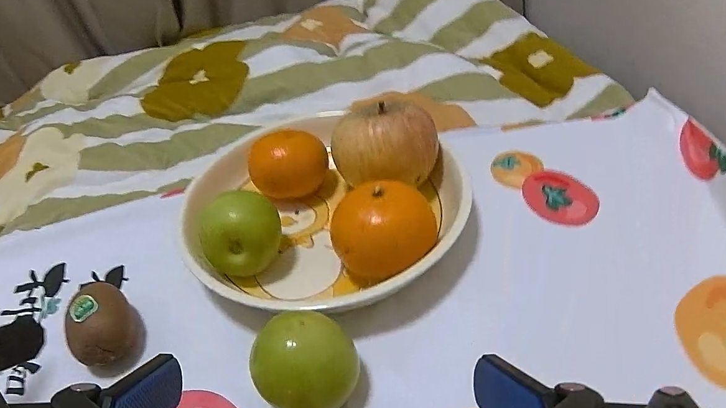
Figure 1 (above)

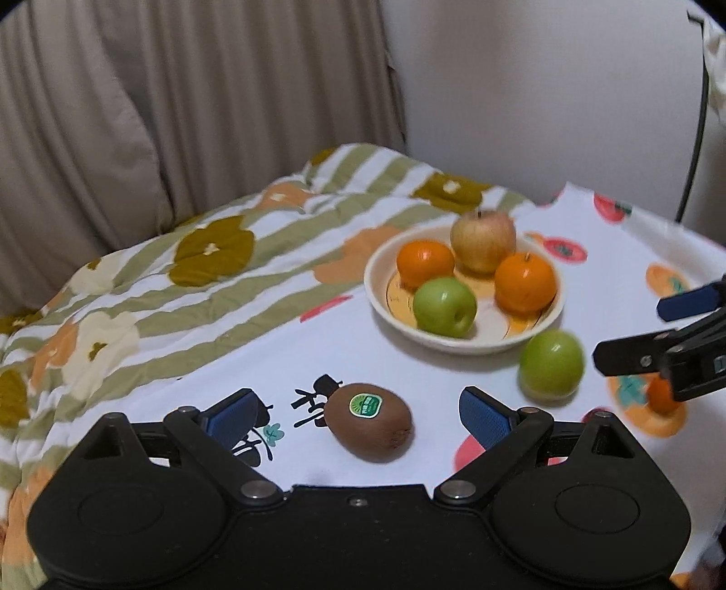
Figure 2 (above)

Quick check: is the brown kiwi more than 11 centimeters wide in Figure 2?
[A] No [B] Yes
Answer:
A
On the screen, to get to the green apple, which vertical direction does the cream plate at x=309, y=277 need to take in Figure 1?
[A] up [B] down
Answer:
B
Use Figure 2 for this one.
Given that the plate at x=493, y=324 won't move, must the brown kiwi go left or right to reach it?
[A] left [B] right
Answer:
B
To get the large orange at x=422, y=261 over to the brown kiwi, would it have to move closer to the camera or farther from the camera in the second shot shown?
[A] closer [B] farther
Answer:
A
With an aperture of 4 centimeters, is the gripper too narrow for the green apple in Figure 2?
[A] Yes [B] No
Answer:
A
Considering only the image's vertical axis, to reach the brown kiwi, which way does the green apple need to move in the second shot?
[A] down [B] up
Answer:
A
